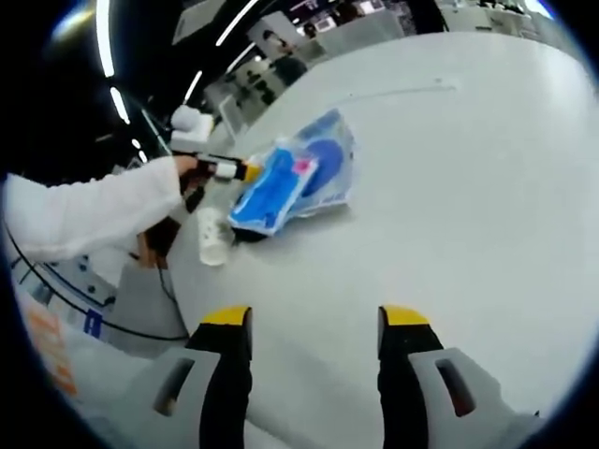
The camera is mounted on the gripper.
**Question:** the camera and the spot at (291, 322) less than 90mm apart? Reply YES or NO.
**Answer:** NO

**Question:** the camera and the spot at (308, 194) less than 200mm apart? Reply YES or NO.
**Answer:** NO

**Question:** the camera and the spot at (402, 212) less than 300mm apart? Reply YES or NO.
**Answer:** YES

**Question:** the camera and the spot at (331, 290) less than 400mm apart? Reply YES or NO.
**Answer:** YES

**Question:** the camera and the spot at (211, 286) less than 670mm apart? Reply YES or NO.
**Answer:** YES

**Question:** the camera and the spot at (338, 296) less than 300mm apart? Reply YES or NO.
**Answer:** YES

